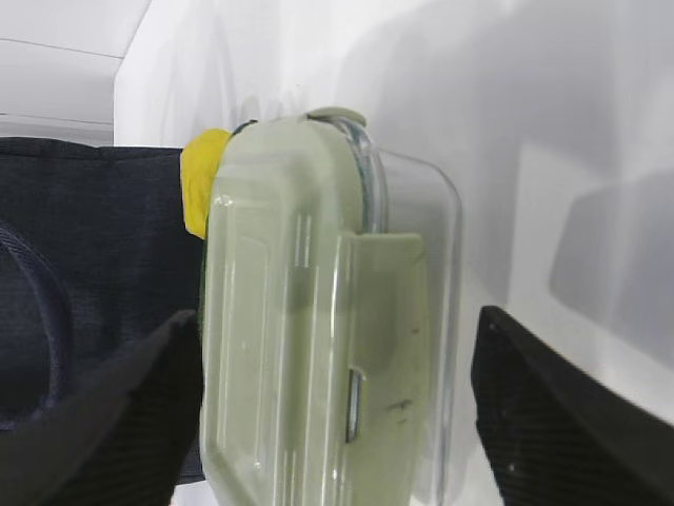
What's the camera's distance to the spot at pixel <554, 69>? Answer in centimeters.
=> 14.2
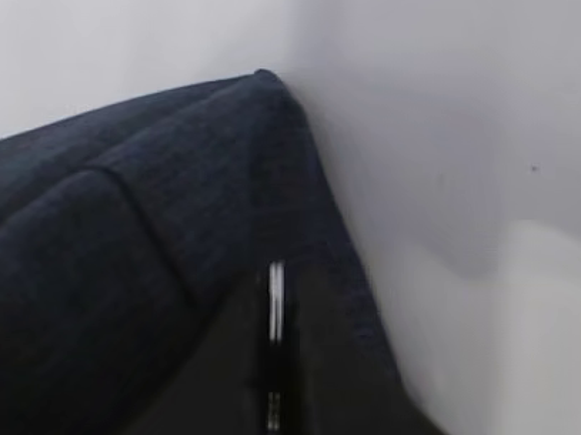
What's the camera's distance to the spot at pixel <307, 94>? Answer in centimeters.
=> 18.7
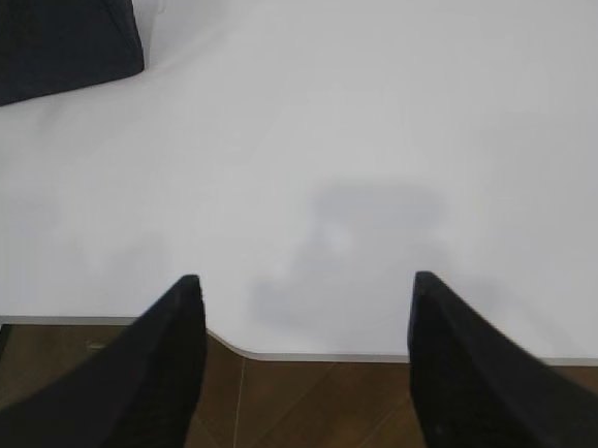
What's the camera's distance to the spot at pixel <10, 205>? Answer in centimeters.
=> 42.6
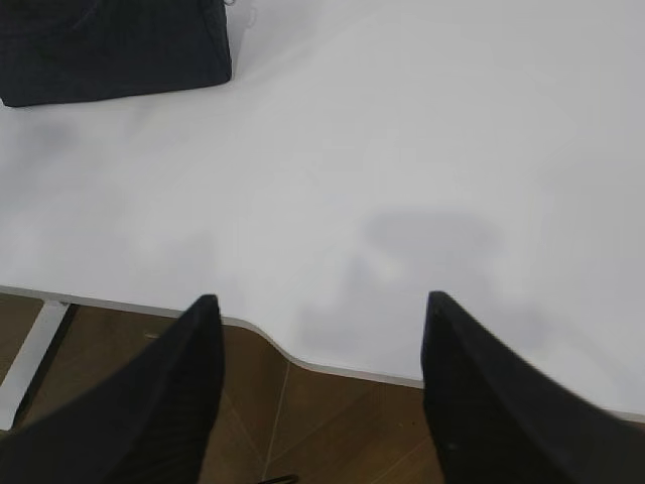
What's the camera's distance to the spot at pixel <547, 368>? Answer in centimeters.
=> 33.5
